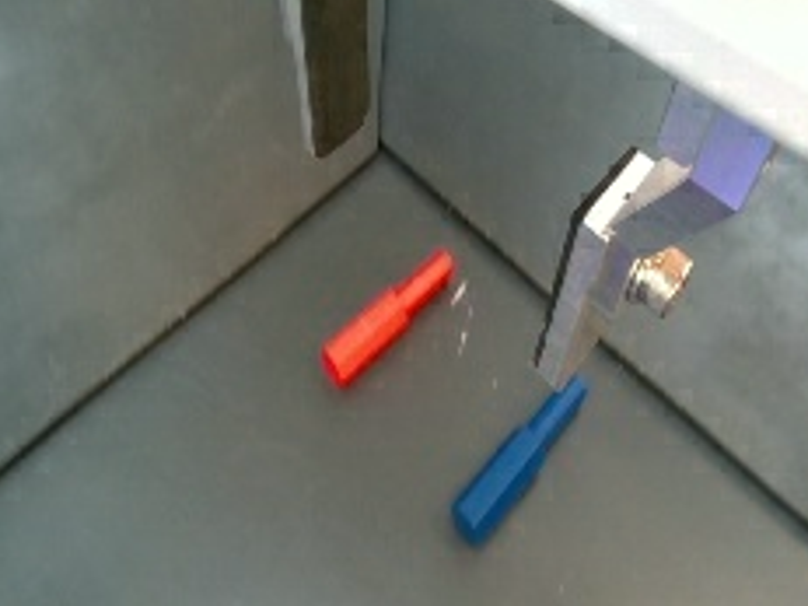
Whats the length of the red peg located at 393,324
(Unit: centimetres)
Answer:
10.2 centimetres
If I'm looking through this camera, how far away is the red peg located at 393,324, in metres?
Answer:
0.348 metres
